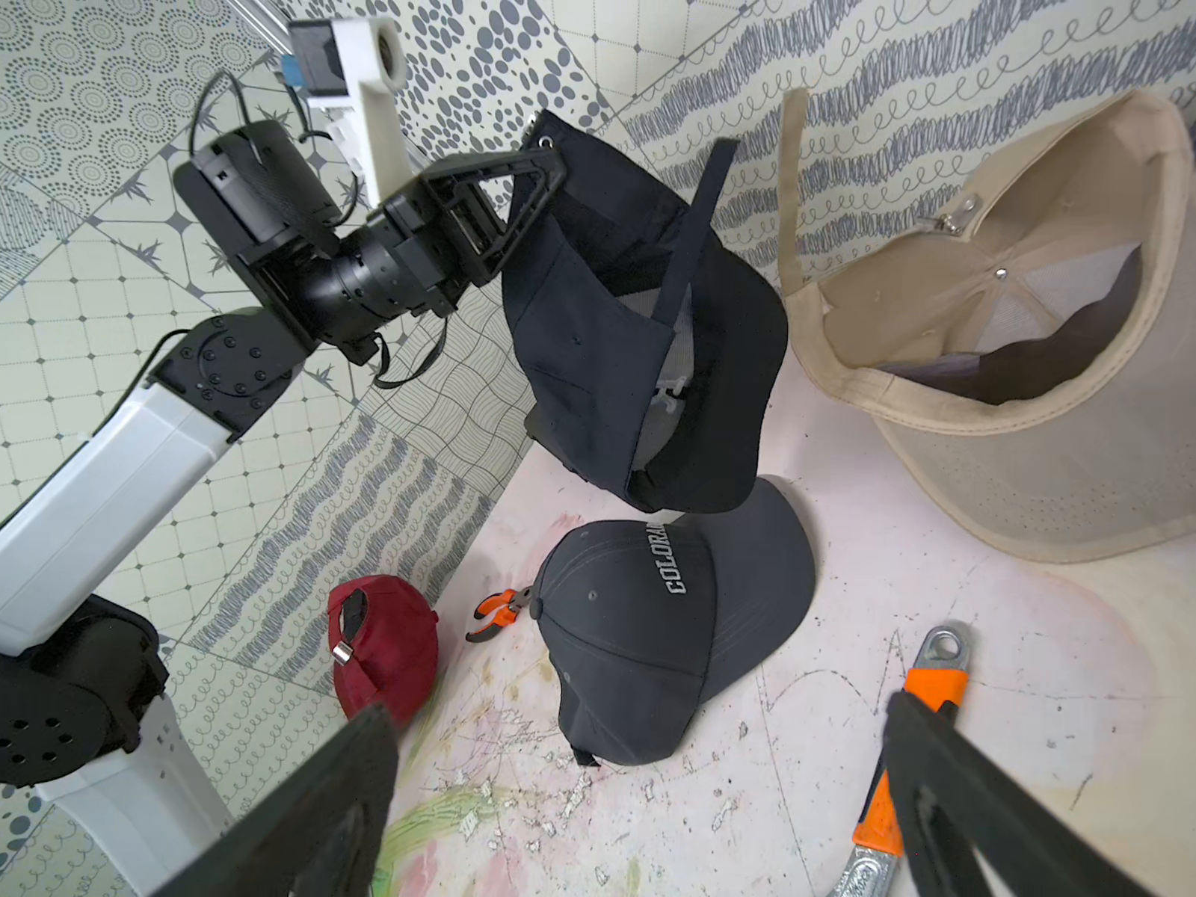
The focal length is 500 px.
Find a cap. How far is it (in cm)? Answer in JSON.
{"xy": [661, 605], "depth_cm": 37.3}
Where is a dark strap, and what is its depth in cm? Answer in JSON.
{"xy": [681, 269], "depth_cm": 27.3}
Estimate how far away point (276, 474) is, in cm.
70.0
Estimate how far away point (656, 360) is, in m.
0.277
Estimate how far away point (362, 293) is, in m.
0.327
